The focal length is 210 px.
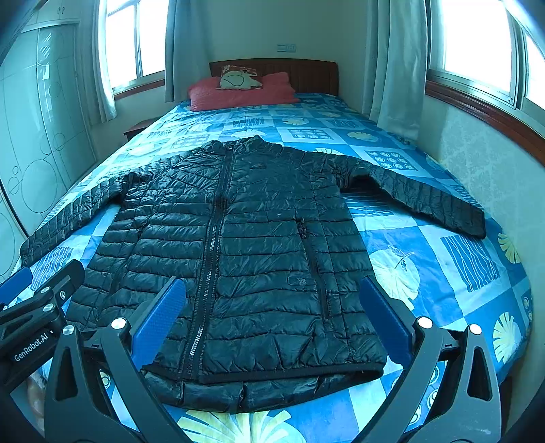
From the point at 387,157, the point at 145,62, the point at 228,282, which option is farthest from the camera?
the point at 145,62

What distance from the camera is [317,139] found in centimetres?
73.6

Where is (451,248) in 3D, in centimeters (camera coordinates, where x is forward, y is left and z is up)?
(32.3, -38.2, -6.1)

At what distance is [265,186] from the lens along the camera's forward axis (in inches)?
18.38

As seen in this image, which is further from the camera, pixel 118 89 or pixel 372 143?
pixel 118 89

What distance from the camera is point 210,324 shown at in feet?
0.74

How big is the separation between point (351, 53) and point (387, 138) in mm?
1020

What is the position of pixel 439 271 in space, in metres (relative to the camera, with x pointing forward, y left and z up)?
(0.288, -0.308, -0.096)

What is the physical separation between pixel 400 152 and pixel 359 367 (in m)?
0.78

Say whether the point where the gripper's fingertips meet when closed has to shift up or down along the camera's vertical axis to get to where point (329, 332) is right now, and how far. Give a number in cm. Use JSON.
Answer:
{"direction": "down", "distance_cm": 10.1}

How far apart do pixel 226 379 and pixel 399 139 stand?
103.6 cm

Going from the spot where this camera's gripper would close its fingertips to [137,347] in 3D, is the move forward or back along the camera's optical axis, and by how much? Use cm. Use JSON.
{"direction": "back", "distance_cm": 7.3}

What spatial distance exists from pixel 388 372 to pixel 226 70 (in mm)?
1902

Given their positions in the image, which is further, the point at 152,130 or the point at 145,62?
the point at 145,62

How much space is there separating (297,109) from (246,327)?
4.176 ft

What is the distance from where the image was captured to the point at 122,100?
59.68 inches

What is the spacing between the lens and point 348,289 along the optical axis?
10.67 inches

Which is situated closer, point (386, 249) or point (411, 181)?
point (386, 249)

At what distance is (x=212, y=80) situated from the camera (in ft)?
4.52

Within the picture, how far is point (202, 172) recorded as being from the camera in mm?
520

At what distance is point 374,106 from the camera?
84.9cm

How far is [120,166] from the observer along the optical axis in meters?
0.64

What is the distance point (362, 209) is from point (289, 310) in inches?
11.14

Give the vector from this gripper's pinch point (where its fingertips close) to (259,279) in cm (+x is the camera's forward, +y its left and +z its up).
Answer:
(15.4, 2.1, -4.7)

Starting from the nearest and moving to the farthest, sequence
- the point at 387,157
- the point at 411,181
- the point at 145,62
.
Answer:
the point at 411,181
the point at 387,157
the point at 145,62

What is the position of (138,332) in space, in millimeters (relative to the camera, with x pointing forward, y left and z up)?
(60, 53, -44)

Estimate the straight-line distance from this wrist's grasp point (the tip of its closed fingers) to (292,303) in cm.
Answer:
14.4
